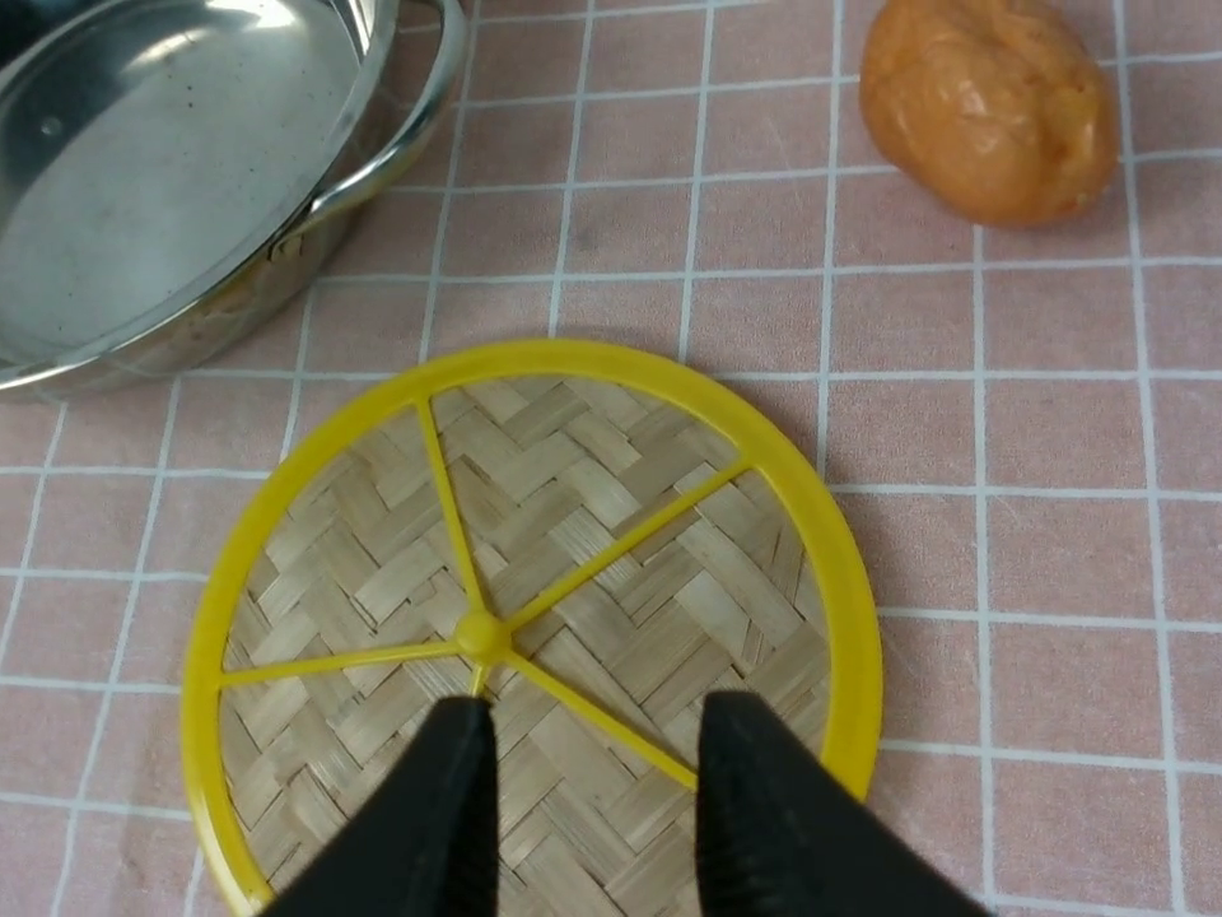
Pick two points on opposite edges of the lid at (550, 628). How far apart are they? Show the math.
Real span ≈ 22.3 cm
Edges: (192, 628), (878, 628)
Apparent span = 878 - 192 = 686 px
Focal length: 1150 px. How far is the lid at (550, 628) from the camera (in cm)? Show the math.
Distance from the camera = focal length * real span / apparent span = 1150 * 22.3 / 686 = 37.4 cm
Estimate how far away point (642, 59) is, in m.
0.445
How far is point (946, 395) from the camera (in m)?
0.371
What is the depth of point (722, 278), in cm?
40.5
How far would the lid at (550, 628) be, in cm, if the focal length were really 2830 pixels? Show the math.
Distance from the camera = focal length * real span / apparent span = 2830 * 22.3 / 686 = 92.0 cm
